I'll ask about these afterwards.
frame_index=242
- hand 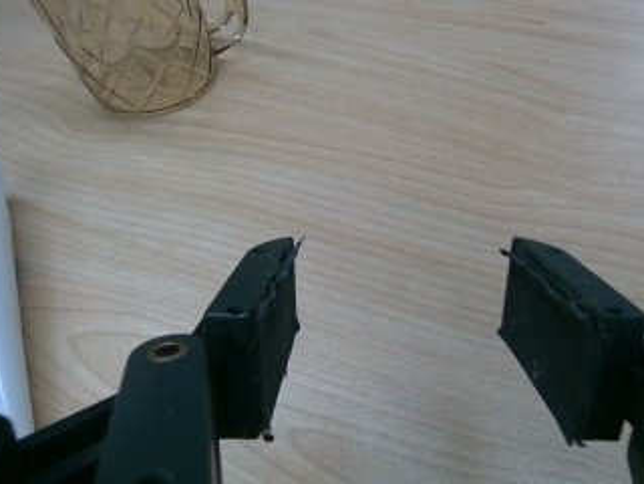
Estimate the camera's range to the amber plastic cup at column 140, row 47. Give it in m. 0.221 m
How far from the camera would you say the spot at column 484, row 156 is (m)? 0.202 m
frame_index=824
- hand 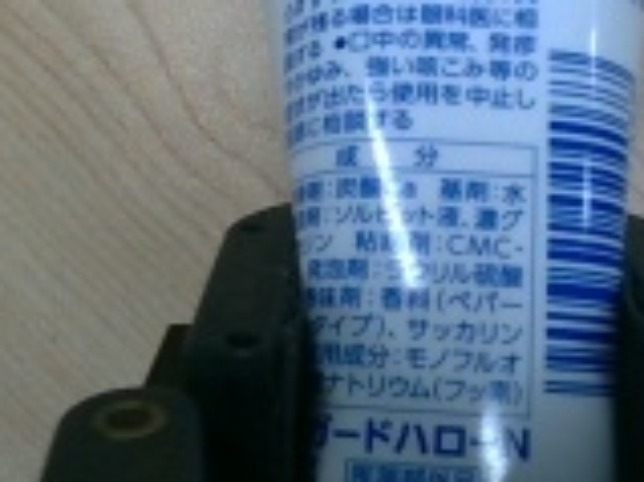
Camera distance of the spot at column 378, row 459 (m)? 0.075 m
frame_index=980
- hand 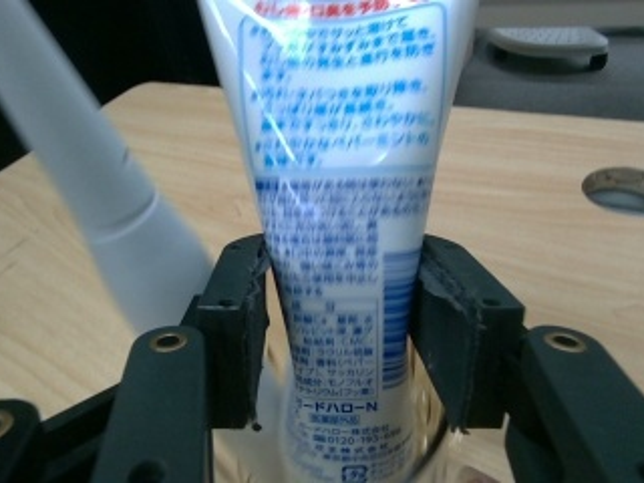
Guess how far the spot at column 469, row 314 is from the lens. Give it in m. 0.074 m
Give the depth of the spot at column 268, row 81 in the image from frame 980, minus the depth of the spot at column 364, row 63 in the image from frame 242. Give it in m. -0.178 m
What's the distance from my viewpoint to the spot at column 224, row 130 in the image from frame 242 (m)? 0.231 m
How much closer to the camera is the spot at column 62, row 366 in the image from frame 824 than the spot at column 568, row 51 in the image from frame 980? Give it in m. 1.365 m
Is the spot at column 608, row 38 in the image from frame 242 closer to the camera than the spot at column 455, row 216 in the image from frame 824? no
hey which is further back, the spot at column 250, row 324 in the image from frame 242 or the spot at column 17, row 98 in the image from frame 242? the spot at column 17, row 98 in the image from frame 242
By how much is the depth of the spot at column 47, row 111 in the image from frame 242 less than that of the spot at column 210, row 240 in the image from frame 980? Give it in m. 0.055 m
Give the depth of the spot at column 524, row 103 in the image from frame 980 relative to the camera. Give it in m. 1.432 m
